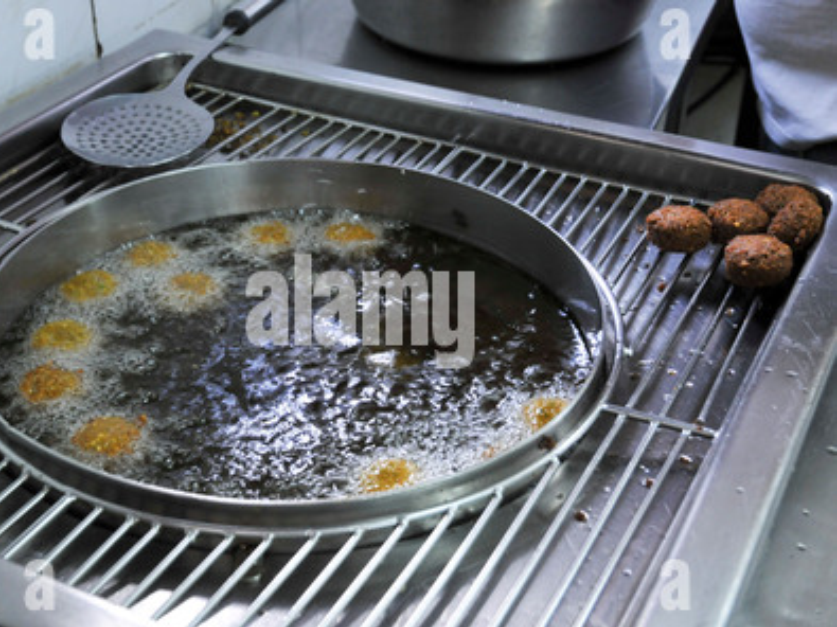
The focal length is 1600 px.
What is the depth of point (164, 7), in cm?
145.5
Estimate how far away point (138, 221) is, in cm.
125.0
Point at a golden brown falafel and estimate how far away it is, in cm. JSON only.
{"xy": [679, 229], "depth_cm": 117.2}
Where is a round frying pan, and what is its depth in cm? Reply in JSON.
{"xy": [248, 198], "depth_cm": 128.3}
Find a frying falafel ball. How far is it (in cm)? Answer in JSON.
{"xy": [109, 435], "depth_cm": 105.6}
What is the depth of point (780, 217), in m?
1.174
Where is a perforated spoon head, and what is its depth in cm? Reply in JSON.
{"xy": [136, 130], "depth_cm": 131.0}
